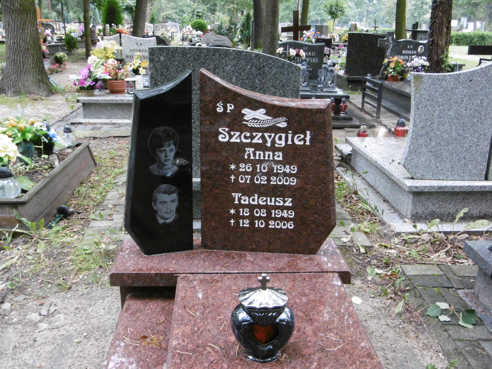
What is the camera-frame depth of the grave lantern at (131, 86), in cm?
695.0
